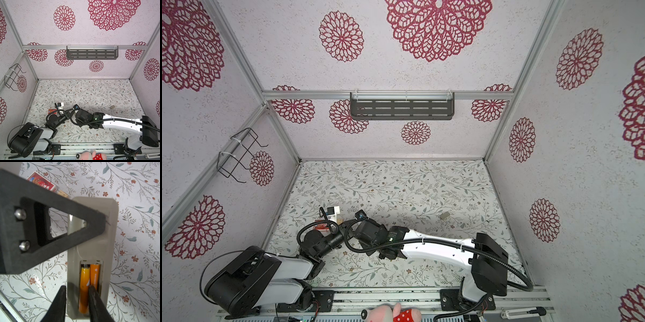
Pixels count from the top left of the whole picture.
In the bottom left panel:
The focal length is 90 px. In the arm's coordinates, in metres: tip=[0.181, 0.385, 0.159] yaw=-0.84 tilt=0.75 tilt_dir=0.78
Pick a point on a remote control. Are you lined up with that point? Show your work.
Remote control: at (93, 245)
Where the gripper would land if lowered vertically: (76, 290)
Offset right in the picture ≈ 0.018 m
Offset up in the picture ≈ 0.041 m
Picture right, in the arm's axes = (cos(yaw), sin(yaw)) = (cos(-0.84), sin(-0.84)) = (0.667, -0.745)
Picture up, in the arm's axes = (-sin(yaw), cos(yaw)) = (0.745, 0.667)
Move = offset right · picture right + offset up · picture up = 0.018 · (0.667, -0.745) + 0.041 · (0.745, 0.667) = (0.043, 0.014) m
Goal = tip + move = (0.181, 0.385) + (0.043, 0.014) = (0.224, 0.399) m
Distance to move = √(0.043² + 0.014²) = 0.045 m
Lined up (within 0.02 m)? 0.045 ≥ 0.02, so no
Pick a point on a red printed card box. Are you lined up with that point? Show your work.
Red printed card box: at (41, 181)
Where the gripper would land if lowered vertically: (76, 290)
Offset right in the picture ≈ -0.108 m
Offset up in the picture ≈ 0.258 m
Picture right, in the arm's axes = (cos(yaw), sin(yaw)) = (cos(-0.84), sin(-0.84)) = (0.667, -0.745)
Picture up, in the arm's axes = (-sin(yaw), cos(yaw)) = (0.745, 0.667)
Move = offset right · picture right + offset up · picture up = -0.108 · (0.667, -0.745) + 0.258 · (0.745, 0.667) = (0.120, 0.253) m
Goal = tip + move = (0.181, 0.385) + (0.120, 0.253) = (0.301, 0.638) m
Distance to move = √(0.120² + 0.253²) = 0.280 m
Lined up (within 0.02 m)? 0.280 ≥ 0.02, so no
